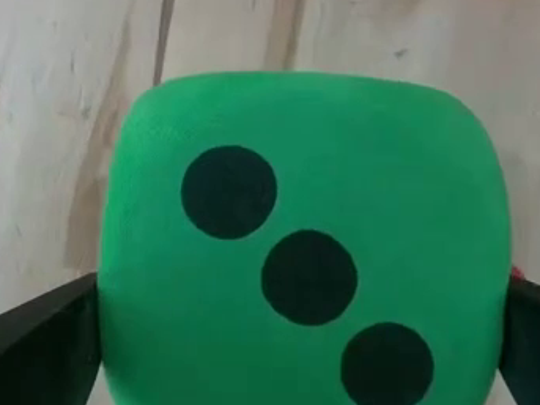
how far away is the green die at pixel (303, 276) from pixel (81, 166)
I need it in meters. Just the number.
0.109
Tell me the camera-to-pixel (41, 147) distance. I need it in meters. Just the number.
0.171
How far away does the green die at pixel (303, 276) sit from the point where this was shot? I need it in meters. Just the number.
0.092
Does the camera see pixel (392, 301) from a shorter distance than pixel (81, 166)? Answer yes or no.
yes
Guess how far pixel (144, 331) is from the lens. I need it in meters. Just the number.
0.092
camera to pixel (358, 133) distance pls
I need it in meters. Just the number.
0.092
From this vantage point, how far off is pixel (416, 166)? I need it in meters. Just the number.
0.093
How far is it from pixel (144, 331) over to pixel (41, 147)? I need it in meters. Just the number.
0.105
